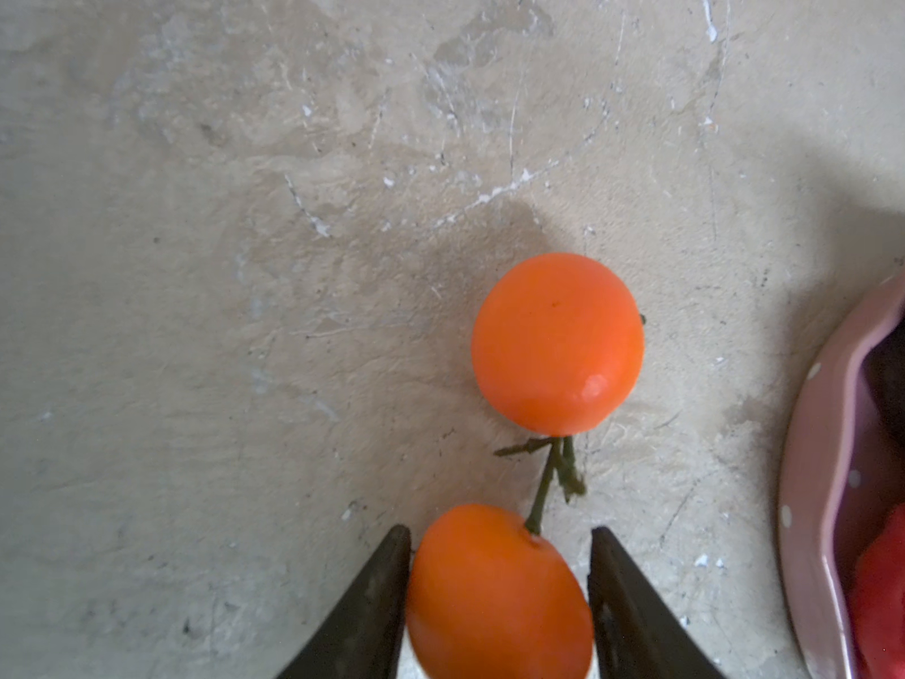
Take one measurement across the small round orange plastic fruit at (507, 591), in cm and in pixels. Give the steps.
True size ≈ 3.6 cm
Opposite edges: (408, 591), (581, 591)
Apparent size = 581 - 408 = 173 px
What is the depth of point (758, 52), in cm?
15.0
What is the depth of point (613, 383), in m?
0.084
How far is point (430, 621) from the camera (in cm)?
7.4
